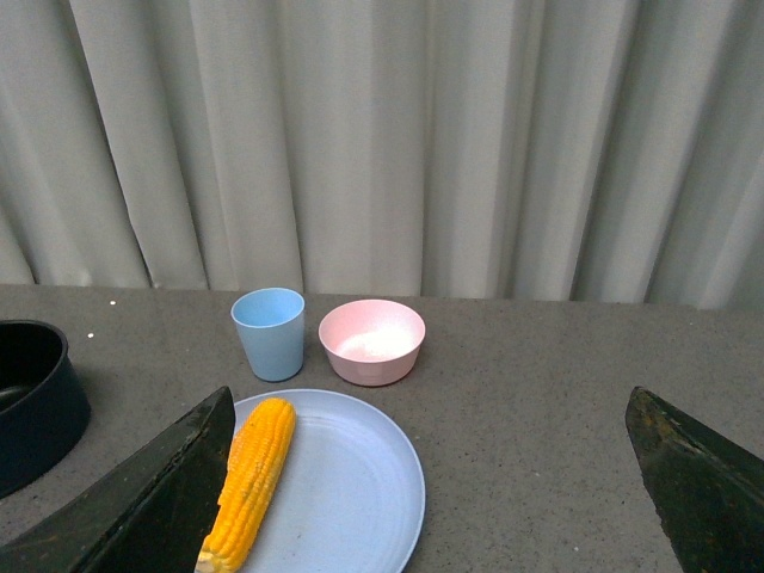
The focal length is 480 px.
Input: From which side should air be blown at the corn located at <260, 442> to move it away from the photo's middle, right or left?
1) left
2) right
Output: 2) right
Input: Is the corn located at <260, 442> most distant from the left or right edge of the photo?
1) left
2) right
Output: 2) right
